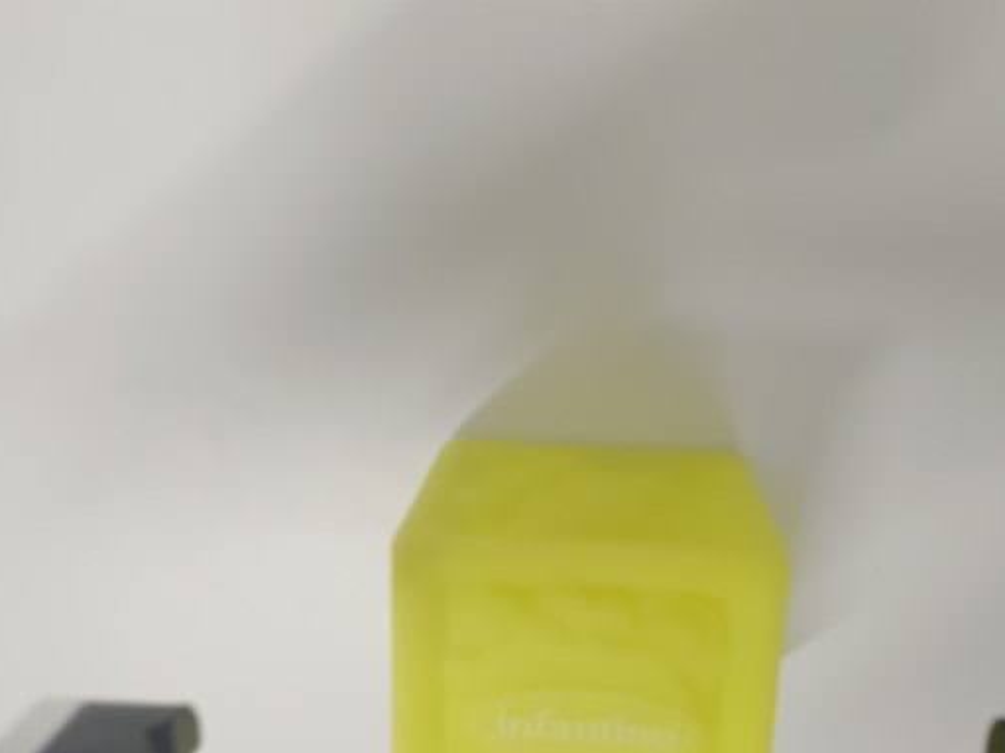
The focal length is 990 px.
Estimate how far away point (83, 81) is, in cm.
16.8
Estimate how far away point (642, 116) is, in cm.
16.8
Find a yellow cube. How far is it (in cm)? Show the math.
Pixel: (592, 590)
Endpoints: (393, 660), (774, 677)
Size in pixels = sqrt((774 - 393)**2 + (677 - 660)**2) = 381 px
Physical size ~ 5.3 cm
Distance from the camera = focal length * physical size / size in pixels = 990 * 5.3 / 381 = 13.8 cm
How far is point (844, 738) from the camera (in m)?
0.20
